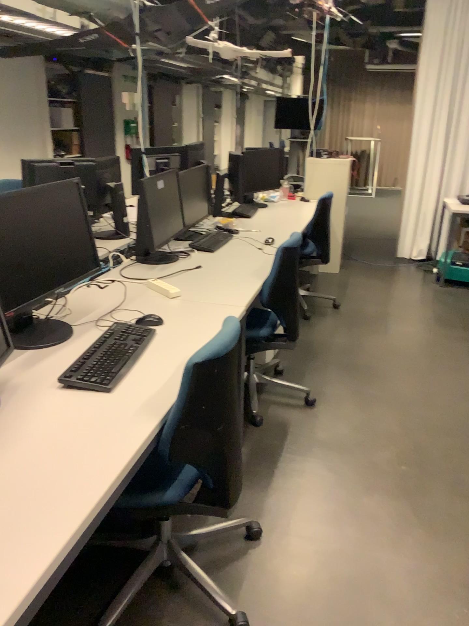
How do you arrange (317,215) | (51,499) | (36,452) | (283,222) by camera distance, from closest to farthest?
(51,499) → (36,452) → (283,222) → (317,215)

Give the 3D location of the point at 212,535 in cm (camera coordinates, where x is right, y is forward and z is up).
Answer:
(-8, 192, -85)

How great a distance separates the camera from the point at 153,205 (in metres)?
2.93

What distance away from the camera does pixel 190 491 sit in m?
1.60

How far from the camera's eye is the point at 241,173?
442 centimetres

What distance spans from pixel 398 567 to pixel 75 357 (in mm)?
1340

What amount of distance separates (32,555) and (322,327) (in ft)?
10.4

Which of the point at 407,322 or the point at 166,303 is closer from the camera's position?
the point at 166,303

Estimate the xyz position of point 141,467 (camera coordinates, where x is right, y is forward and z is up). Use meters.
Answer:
(-0.25, 1.41, -0.44)

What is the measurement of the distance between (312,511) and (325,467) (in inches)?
12.0

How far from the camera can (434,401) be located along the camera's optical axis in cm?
292

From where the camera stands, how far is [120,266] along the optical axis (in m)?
2.75

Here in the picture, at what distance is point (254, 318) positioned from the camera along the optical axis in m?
2.61

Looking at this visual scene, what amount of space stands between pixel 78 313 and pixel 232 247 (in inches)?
51.7

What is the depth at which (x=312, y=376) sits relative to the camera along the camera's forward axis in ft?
10.4

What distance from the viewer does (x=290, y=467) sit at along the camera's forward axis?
2.34 meters

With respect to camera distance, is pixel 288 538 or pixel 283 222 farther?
pixel 283 222

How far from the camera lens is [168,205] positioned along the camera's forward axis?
3.00 metres

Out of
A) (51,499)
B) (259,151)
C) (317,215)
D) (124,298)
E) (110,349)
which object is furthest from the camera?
(259,151)

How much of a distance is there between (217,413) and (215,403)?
39 mm

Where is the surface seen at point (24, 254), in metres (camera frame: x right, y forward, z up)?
(-0.68, 1.69, 0.17)

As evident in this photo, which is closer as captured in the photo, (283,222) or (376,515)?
(376,515)

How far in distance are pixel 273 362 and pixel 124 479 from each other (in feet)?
6.62
